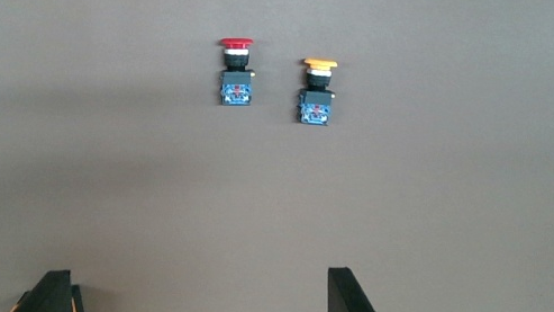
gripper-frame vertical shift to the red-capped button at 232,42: Up by 11 cm.
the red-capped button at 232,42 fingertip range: 37 cm.
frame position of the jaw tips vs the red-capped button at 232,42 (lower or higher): Lower.
